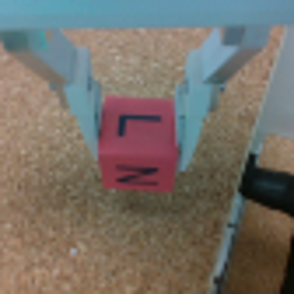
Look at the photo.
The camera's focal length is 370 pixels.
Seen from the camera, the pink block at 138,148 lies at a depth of 17.3 cm.
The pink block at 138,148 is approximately 3.5 cm in width.
